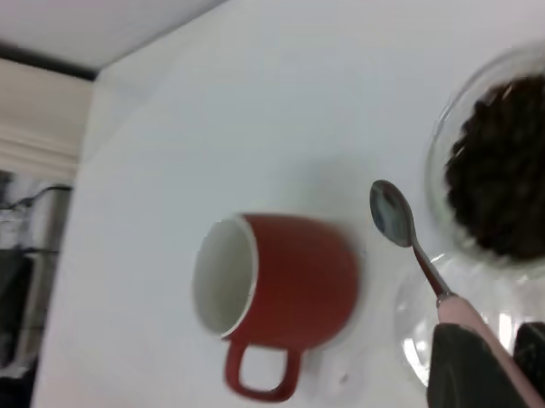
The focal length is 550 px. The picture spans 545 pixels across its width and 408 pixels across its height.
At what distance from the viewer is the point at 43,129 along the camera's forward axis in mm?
889

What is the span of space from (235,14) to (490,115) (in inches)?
15.54

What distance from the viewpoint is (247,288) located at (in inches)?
15.42

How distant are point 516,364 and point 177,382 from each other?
0.471 meters

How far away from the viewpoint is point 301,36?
47.5 centimetres

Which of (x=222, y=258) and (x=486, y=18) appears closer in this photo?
(x=486, y=18)

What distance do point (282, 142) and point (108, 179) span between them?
1.340 feet

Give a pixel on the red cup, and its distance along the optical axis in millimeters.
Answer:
(279, 294), 331 millimeters

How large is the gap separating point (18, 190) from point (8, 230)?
0.117m

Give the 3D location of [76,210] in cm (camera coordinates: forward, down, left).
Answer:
(89.1, 1.1, 31.4)

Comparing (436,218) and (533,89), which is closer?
(533,89)

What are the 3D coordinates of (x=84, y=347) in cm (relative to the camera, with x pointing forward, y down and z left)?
(75.8, 19.7, 25.6)

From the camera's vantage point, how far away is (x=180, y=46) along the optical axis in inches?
26.37

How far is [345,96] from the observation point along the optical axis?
16.45 inches

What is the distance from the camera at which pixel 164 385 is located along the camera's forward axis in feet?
1.860

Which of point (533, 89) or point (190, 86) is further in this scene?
point (190, 86)

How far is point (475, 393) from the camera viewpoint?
93 mm

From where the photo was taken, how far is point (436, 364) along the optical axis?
0.121 meters
